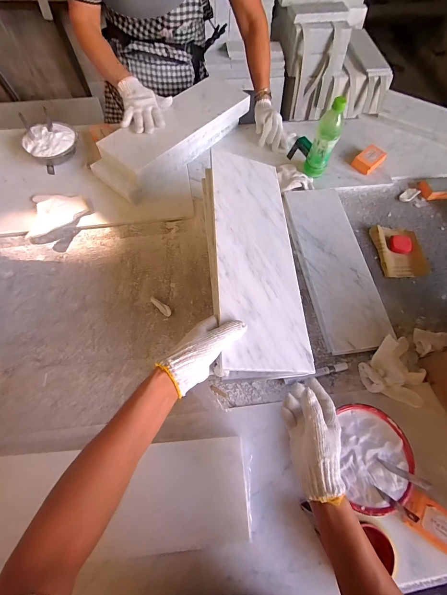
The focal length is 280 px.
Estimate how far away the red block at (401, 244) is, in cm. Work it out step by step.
Edges: (388, 245), (412, 245)
Actual size ≈ 6.5 cm
Size in the image = 412 - 388 = 24 px
Distance = focal length · actual size / size in the image = 280 · 6.5 / 24 = 75.8 cm
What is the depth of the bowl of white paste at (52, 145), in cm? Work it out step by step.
Edges: (21, 142), (76, 142)
Actual size ≈ 15.7 cm
Size in the image = 76 - 21 = 55 px
Distance = focal length · actual size / size in the image = 280 · 15.7 / 55 = 79.9 cm
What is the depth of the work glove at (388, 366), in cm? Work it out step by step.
Edges: (403, 337), (403, 403)
Actual size ≈ 14.1 cm
Size in the image = 403 - 337 = 66 px
Distance = focal length · actual size / size in the image = 280 · 14.1 / 66 = 59.8 cm
